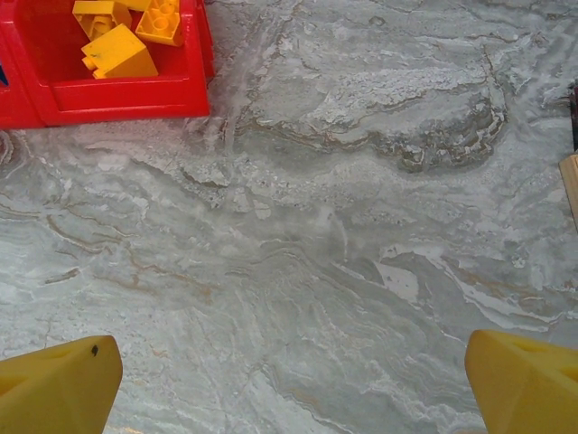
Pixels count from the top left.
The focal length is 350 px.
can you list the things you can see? a red bin, some yellow toy bricks, a marbled surface, part of a wooden object at the right edge and the two gripper fingers.
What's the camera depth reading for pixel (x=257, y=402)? 0.223 m.
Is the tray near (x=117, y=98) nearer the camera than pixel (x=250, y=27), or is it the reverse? The tray near (x=117, y=98).
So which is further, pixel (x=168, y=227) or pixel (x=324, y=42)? Pixel (x=324, y=42).
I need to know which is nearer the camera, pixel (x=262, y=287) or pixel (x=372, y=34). Pixel (x=262, y=287).
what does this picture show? a top-down view from a gripper with two yellow fingers over a grey marble-patterned surface, with a red bin holding some toy bricks in the top left corner.
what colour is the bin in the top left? it's red.
